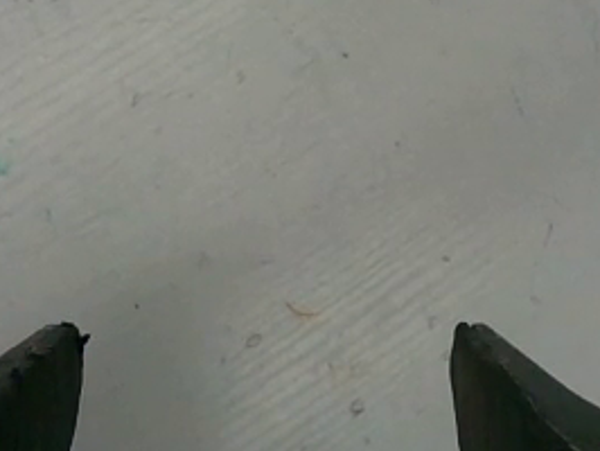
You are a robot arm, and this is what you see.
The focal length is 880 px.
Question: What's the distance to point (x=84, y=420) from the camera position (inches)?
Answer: Around 9 inches

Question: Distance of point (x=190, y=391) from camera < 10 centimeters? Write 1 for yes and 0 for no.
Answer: 0

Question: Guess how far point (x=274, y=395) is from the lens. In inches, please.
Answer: Around 10 inches

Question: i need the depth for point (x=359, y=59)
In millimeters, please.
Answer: Around 255 millimeters

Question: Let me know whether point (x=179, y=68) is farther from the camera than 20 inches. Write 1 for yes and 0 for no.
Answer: 0

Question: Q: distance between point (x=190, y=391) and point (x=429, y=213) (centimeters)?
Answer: Around 9 centimeters

